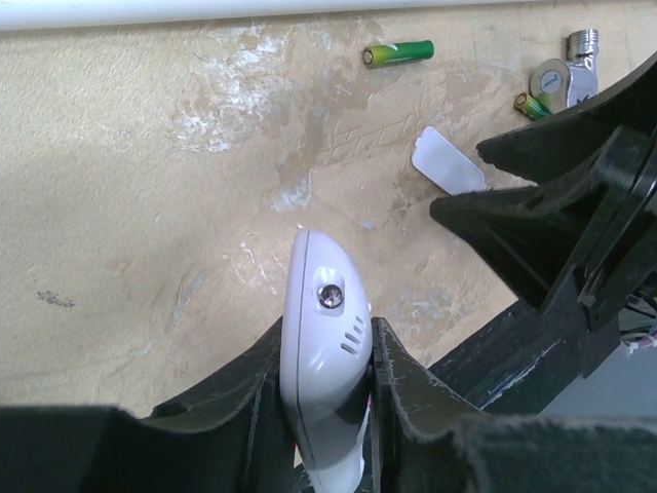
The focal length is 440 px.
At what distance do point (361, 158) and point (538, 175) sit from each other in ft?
0.33

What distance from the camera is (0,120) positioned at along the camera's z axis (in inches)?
6.51

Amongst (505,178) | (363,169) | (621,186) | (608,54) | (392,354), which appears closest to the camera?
(392,354)

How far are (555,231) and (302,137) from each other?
12.7cm

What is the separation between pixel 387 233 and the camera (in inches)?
10.08

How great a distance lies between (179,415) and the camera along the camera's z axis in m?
0.07

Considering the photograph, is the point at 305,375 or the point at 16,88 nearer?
the point at 305,375

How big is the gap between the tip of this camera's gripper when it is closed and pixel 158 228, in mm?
96

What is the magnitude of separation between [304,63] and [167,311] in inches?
5.28

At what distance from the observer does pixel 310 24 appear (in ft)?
0.71

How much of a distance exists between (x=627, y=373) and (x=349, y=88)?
0.41 meters

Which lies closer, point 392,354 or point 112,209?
point 392,354

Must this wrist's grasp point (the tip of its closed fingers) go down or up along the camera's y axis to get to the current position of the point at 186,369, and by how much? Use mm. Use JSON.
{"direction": "down", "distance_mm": 32}

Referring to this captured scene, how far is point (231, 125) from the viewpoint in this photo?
0.672ft

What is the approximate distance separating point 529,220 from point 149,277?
0.17m

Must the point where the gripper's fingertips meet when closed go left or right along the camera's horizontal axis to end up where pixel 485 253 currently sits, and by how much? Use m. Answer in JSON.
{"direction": "right", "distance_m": 0.077}

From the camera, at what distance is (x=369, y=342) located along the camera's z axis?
0.11m

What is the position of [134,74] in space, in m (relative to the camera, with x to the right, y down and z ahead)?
(-0.078, -0.069, 0.183)

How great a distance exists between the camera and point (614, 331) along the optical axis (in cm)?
40.2

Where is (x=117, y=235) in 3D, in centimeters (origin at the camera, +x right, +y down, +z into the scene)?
(-8.7, -0.4, 18.9)

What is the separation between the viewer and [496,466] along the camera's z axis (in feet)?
0.10

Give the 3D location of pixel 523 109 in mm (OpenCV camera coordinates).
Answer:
(133, -94, 292)

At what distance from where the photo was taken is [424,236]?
0.886ft

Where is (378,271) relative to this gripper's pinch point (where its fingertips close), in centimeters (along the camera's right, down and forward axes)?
(2.6, -1.1, 10.8)

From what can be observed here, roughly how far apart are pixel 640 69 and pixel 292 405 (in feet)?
0.64

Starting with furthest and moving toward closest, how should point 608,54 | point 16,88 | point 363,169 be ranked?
point 608,54 > point 363,169 > point 16,88

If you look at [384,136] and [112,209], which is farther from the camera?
[384,136]
